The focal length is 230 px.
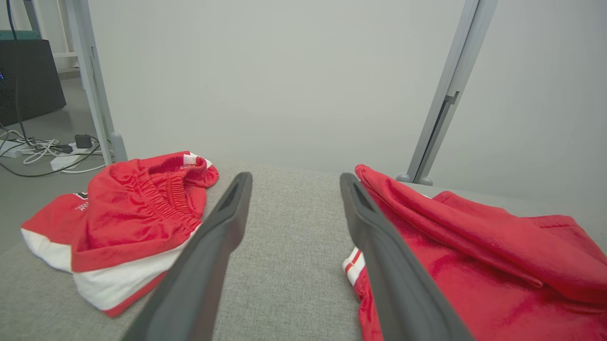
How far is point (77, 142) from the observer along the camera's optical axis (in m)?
1.043

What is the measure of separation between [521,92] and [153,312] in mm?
827

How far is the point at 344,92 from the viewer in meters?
0.626

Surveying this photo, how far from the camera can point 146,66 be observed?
64.9 centimetres

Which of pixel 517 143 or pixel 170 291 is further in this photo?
pixel 517 143

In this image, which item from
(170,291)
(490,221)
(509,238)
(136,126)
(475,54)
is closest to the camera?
(170,291)

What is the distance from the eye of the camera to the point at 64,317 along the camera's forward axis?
0.167 metres

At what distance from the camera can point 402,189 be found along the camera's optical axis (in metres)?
0.276

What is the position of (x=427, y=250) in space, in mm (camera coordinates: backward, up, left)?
(-243, -90, -132)

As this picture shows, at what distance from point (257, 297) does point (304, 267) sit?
0.053 m

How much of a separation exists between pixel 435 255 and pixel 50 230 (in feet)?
1.274

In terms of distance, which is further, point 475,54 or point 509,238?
point 475,54

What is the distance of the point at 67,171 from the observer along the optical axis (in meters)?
0.948

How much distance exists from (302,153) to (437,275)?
53.8 centimetres

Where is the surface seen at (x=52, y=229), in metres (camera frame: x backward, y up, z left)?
(-0.216, -0.063, 0.247)

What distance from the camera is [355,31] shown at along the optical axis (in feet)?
1.838

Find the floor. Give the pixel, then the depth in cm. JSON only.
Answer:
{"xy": [47, 192], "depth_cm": 82.7}

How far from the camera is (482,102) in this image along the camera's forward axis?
59.9 centimetres
